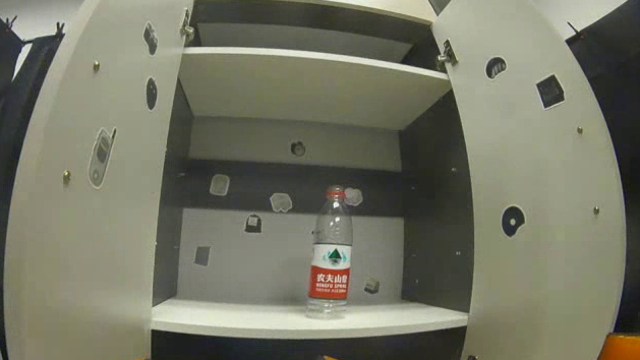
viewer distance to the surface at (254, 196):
65.5 centimeters
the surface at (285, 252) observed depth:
64.7 centimeters
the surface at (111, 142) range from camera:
22.2 centimeters
